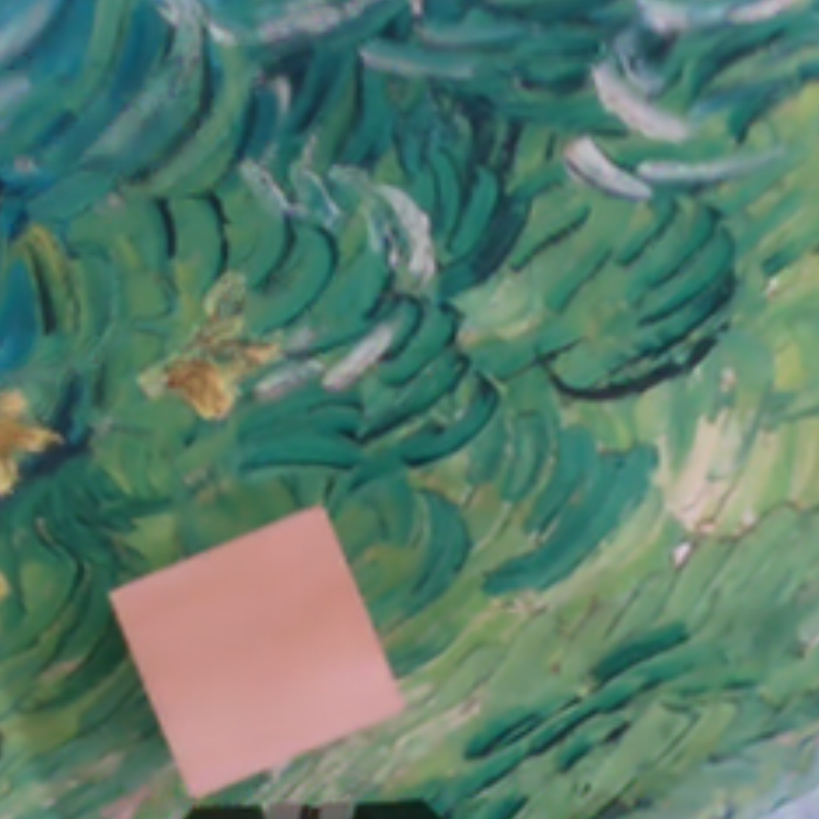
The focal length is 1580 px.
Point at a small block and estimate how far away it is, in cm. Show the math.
Position in the image: (250, 631)
Edges: (152, 696), (365, 607)
Size in the image = sqrt((365 - 152)**2 + (696 - 607)**2) = 231 px
Real size ~ 6.0 cm
Depth = focal length * real size / size in the image = 1580 * 6.0 / 231 = 41.0 cm
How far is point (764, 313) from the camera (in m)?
0.479
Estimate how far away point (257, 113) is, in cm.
48.0
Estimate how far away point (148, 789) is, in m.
0.468
